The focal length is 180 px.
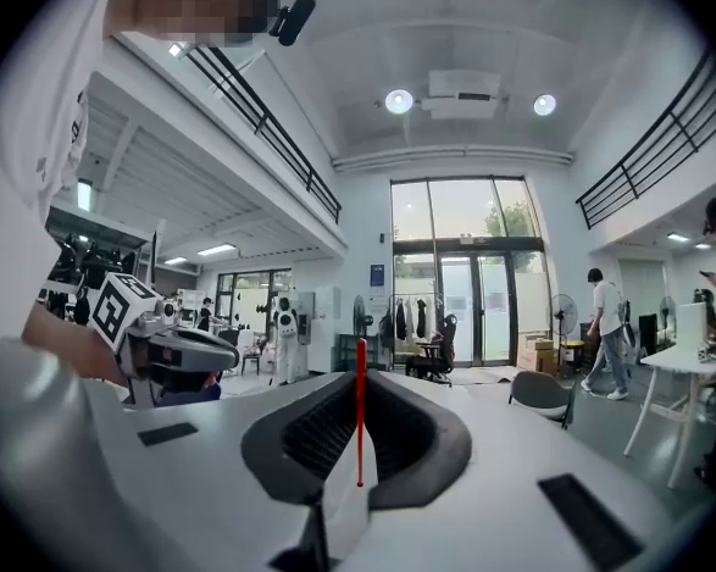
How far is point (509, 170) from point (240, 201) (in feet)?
18.30

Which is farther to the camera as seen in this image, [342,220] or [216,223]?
[342,220]

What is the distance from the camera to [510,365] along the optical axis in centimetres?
288.5

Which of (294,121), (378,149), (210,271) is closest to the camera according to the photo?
(294,121)

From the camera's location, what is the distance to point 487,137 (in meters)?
3.12

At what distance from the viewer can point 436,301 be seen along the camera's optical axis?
3369mm

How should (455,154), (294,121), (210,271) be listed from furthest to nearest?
(210,271) > (455,154) > (294,121)

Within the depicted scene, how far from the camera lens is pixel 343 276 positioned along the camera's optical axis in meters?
3.88

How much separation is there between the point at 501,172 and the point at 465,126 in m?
1.41

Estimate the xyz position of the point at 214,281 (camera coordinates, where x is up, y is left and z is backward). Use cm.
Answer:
(12.1, 428.5, -471.7)

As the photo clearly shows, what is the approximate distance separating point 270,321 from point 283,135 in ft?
13.15

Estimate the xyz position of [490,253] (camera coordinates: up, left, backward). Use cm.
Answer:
(67.4, -276.7, -331.2)

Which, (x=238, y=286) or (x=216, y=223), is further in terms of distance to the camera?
(x=238, y=286)

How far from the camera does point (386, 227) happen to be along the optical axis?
3.81m

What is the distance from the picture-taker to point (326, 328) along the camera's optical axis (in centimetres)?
333.3

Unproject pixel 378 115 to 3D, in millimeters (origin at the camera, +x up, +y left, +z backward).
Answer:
(3858, -452, -3242)

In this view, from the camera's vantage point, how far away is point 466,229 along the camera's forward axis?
11.530 feet

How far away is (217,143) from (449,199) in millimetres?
4275

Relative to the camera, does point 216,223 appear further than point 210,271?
No

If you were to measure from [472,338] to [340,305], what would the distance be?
107.91 inches

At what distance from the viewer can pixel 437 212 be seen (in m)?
3.74

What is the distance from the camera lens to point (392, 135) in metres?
3.78

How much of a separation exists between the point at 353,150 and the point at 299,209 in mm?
3032
